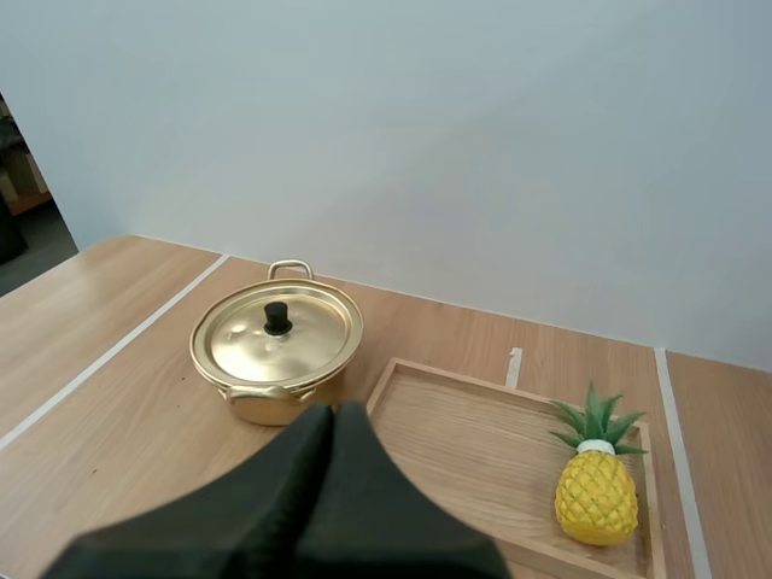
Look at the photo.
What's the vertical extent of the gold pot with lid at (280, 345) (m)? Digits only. 0.101
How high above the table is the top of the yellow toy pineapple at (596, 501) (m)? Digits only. 0.071
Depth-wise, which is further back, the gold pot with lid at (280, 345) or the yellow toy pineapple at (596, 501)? gold pot with lid
